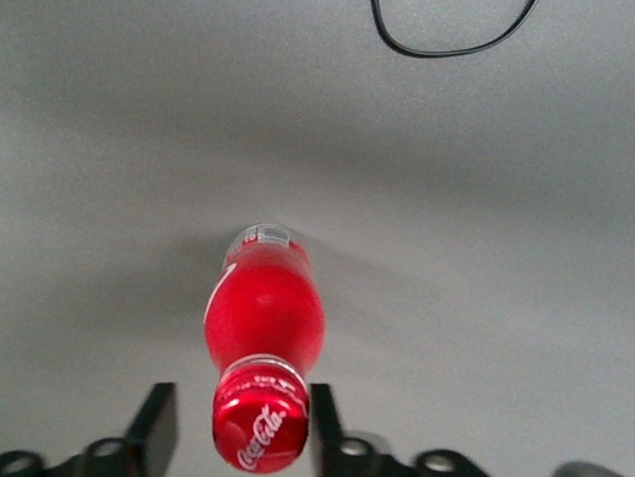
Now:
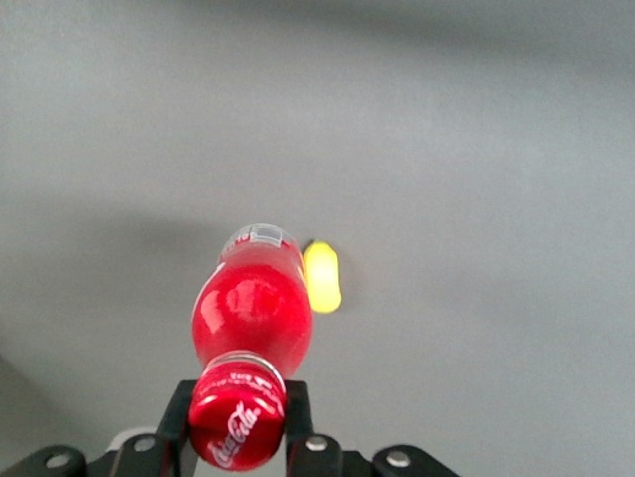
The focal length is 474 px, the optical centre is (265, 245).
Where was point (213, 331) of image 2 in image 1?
moved
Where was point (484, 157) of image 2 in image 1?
[553, 382]
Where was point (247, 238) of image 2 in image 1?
moved
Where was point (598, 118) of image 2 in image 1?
out of view
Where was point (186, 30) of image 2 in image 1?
[32, 165]
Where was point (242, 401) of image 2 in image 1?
moved
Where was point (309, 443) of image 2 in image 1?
on the gripper
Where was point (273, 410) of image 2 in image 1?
moved
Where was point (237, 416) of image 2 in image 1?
moved
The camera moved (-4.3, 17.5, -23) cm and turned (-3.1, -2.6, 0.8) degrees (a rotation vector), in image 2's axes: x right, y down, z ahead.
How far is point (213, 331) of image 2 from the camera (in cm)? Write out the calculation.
Same point in image 1: it moved, so can't triangulate
Depth by eye: about 17.1 cm
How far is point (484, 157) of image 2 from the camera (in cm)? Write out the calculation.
Same point in image 1: (553, 382)
Lens distortion: small
Corrected for the turn = (553, 382) rotated by (3.1, 2.6, -0.8) degrees = (581, 354)
Shift in y = 354 - 157 = 197 px
Pixels from centre = 354 - 245 = 109 px
Depth = (focal length * move down - pixels from centre * move ahead) / shift = (474 * 17.5 - 109 * (-23)) / 197 = (8295 - (-2507)) / 197 = 10802 / 197 = 54.8 cm
